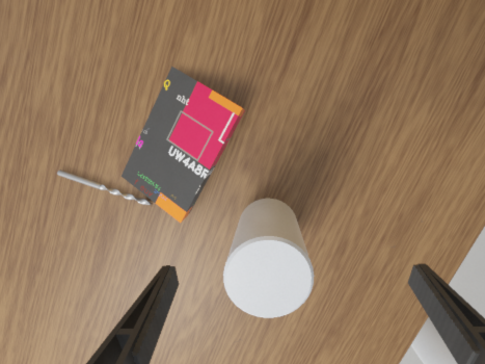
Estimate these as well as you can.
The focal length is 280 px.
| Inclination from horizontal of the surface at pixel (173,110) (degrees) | 22 |
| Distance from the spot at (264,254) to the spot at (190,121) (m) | 0.104 |
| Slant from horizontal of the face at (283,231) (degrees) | 90 |
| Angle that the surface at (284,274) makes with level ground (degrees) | 0 |
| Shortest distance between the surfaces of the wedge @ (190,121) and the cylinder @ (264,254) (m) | 0.034 |
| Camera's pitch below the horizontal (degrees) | 79 |
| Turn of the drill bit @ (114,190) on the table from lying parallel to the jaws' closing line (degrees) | 21 |
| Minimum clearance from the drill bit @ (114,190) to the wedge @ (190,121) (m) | 0.006 |
